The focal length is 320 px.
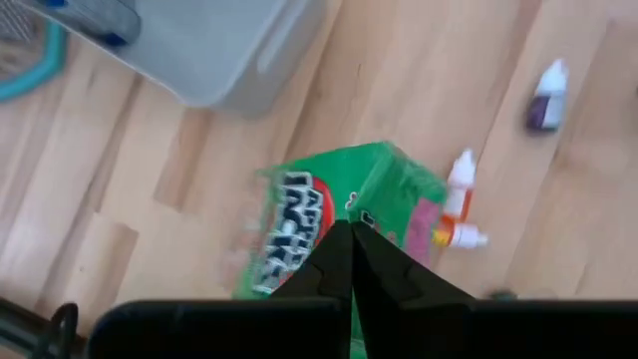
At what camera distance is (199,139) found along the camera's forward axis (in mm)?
262

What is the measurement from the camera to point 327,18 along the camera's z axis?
25.1 centimetres

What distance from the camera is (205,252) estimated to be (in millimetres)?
260

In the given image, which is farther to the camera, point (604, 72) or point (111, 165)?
point (111, 165)

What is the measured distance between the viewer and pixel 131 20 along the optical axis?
0.256 meters

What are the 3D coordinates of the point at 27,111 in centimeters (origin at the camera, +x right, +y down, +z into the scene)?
(-25.9, -6.3, 28.1)

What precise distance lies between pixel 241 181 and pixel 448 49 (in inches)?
7.37

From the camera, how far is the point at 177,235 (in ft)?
0.863

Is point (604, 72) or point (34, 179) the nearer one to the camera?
point (604, 72)

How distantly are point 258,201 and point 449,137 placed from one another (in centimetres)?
15.3

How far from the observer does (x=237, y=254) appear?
25.7 centimetres

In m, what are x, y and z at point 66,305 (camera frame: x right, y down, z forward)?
(-0.213, 0.103, 0.267)

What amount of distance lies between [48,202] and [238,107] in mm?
204

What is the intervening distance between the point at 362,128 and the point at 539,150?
0.422 ft

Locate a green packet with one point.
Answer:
(334, 215)

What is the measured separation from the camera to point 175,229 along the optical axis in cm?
26.3

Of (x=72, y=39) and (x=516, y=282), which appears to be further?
(x=72, y=39)

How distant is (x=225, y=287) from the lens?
0.258 meters
